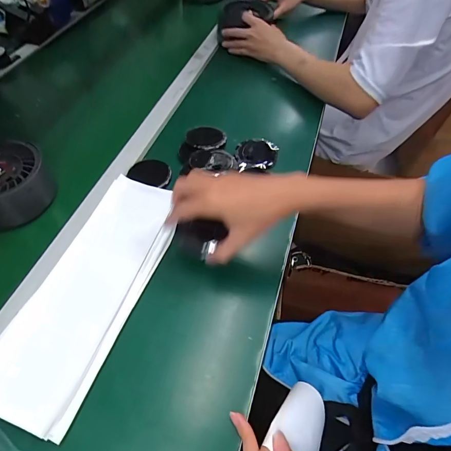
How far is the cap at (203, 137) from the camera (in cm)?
61.1
